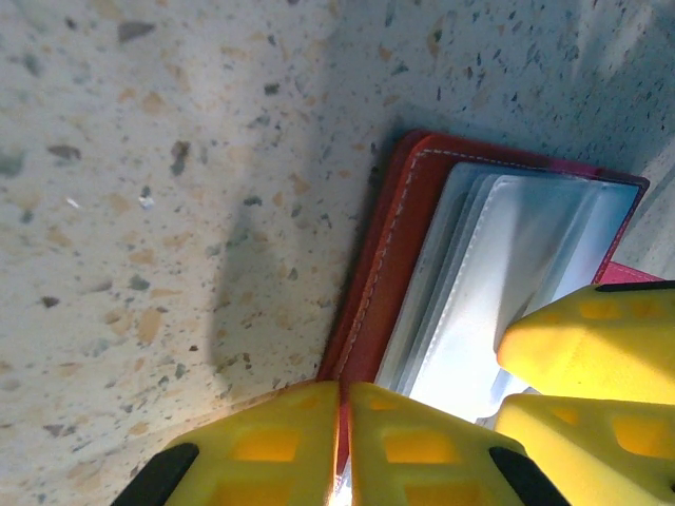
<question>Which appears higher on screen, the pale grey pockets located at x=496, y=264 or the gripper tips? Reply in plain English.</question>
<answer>In the photo, the pale grey pockets located at x=496, y=264 appears higher than the gripper tips.</answer>
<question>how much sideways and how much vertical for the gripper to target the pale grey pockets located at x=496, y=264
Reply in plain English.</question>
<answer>Roughly 38 mm to the right and 24 mm up.</answer>
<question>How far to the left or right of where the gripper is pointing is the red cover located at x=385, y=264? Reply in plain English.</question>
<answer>Roughly 8 mm to the right.</answer>
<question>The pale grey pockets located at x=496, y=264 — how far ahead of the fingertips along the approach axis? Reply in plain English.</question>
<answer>Roughly 23 mm.</answer>
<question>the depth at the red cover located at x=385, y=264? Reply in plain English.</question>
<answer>Its depth is about 81 mm.</answer>
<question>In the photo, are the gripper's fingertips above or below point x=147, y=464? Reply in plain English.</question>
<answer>The gripper's fingertips appear above point x=147, y=464 in the photo.</answer>
